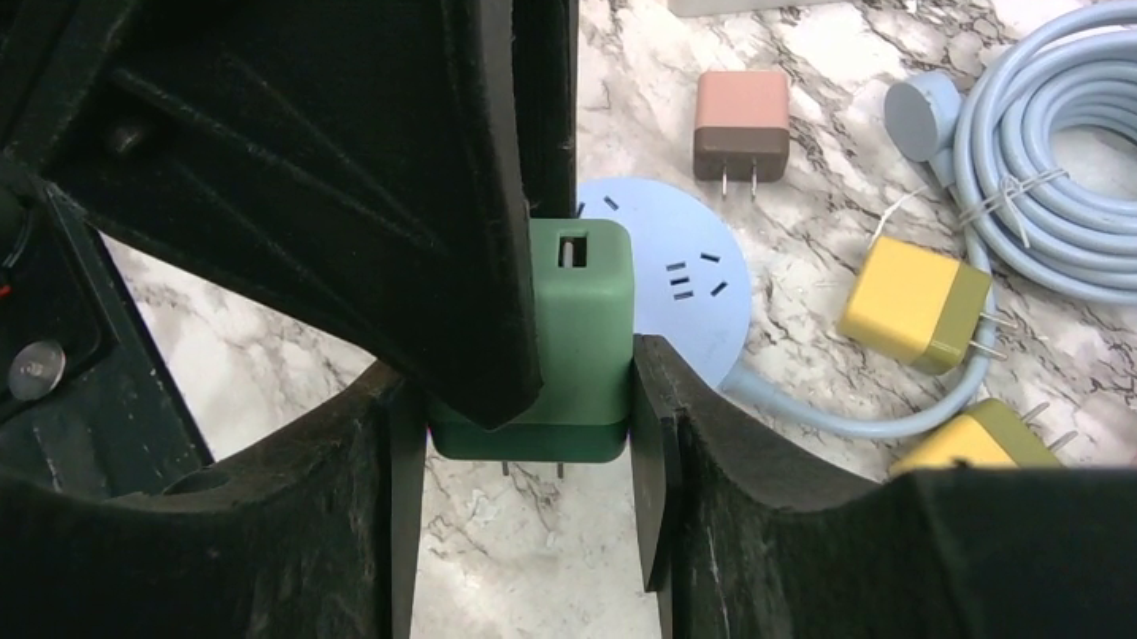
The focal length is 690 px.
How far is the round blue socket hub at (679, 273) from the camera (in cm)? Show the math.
True span ≈ 9.1 cm
Opposite edges: (633, 178), (728, 371)
Span in pixels = √((728 - 633)² + (371 - 178)²) = 215 px
Depth = focal length · true span / span in pixels = 690 · 9.1 / 215 = 29.2 cm
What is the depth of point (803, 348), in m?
0.29
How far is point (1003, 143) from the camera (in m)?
0.27
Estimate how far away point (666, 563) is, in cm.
10.0
